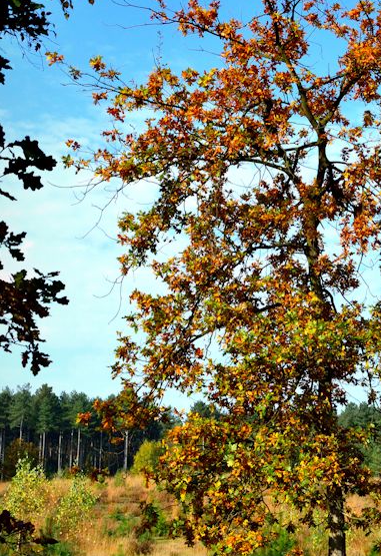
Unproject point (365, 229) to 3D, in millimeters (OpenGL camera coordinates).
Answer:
(1975, 555, -7618)

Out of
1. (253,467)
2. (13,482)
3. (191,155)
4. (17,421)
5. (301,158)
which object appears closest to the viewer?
(253,467)

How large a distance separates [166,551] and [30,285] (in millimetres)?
12747

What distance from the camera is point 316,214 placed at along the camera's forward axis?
8.13 m

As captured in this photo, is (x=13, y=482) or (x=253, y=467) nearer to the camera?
(x=253, y=467)

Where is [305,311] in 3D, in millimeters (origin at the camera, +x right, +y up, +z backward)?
(1222, -358, -7225)

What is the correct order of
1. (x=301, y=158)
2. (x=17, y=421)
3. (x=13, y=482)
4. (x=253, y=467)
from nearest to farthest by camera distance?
(x=253, y=467) → (x=301, y=158) → (x=13, y=482) → (x=17, y=421)

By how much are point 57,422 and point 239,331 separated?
54135 mm

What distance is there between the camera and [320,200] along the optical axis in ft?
29.0

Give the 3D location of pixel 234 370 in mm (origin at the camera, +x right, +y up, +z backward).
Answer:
(451, -939, -6964)

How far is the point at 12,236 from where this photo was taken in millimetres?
3413

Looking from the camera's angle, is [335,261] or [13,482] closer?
[335,261]

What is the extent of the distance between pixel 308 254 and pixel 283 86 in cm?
217

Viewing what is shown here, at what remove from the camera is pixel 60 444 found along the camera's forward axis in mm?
58730

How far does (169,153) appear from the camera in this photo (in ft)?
26.7

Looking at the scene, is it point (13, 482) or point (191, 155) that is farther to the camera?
point (13, 482)

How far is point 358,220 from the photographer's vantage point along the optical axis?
7630 millimetres

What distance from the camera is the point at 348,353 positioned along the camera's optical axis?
708cm

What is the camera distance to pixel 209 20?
8.81m

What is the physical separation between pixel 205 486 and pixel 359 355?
2.13 meters

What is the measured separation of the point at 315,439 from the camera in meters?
6.98

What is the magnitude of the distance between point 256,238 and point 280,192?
1253 mm

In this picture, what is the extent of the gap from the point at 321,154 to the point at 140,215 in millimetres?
2686
